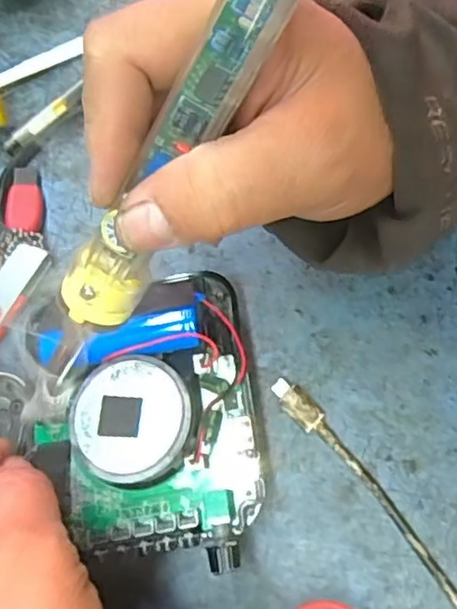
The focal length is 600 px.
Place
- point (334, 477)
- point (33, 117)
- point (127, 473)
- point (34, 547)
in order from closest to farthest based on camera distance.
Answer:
point (34, 547)
point (127, 473)
point (334, 477)
point (33, 117)

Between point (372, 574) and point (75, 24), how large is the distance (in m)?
0.34

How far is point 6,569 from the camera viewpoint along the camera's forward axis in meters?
0.19

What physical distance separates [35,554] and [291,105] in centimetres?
15.1

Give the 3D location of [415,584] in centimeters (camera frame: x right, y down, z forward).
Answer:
(7.7, 11.3, 25.7)

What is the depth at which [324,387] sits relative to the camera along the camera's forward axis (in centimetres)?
28.3

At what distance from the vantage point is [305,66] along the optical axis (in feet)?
0.56

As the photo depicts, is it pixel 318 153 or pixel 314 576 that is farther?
pixel 314 576

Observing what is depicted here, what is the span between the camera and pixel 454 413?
0.27 meters

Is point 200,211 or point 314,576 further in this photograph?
point 314,576

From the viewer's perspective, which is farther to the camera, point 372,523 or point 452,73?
point 372,523

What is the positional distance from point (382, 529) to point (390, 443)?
0.115ft

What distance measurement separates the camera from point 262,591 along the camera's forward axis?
0.26 m

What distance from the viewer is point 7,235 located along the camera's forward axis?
31.2 cm

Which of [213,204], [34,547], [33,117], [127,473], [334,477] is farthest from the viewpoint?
[33,117]

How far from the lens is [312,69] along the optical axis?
0.17 m

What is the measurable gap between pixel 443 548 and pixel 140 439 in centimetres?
13.3

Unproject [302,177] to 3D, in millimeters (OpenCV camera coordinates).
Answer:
(21, -36, 168)

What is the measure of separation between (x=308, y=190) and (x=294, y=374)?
133 millimetres

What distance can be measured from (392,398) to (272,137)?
0.16m

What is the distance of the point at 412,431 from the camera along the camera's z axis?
0.27 m

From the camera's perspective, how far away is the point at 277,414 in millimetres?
282

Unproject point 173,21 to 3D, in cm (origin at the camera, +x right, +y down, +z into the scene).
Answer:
(-1.6, -8.0, 16.4)
